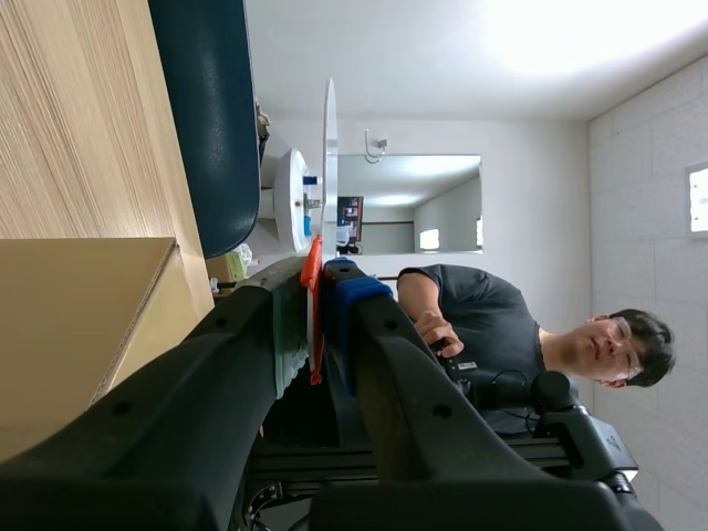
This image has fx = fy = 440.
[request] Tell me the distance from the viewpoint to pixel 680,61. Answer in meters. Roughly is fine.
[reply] 1.83 m
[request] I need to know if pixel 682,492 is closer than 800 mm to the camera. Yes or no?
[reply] no
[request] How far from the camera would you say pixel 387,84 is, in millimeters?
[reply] 2085 mm
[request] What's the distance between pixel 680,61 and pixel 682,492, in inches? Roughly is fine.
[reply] 76 in
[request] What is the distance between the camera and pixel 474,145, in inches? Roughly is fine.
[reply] 99 in
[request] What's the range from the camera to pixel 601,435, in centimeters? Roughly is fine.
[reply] 84 cm
